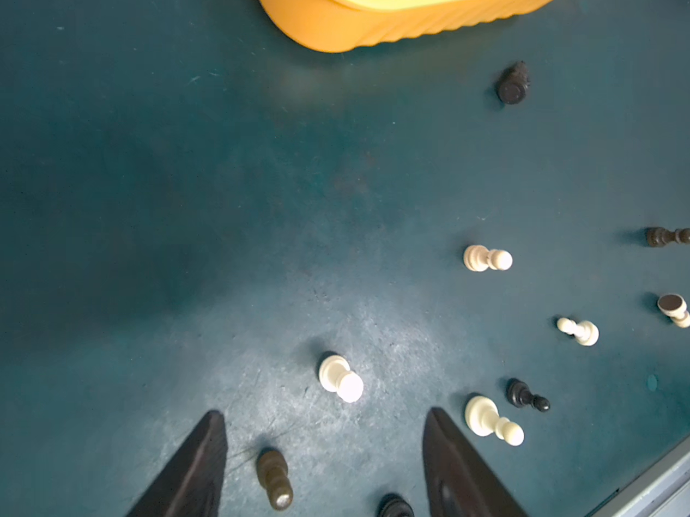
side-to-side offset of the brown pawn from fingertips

My estimate is 2.2 centimetres left.

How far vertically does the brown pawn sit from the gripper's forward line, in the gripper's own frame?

8.6 centimetres down in the wrist view.

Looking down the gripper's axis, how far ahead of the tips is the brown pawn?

About 4.1 centimetres along the axis.

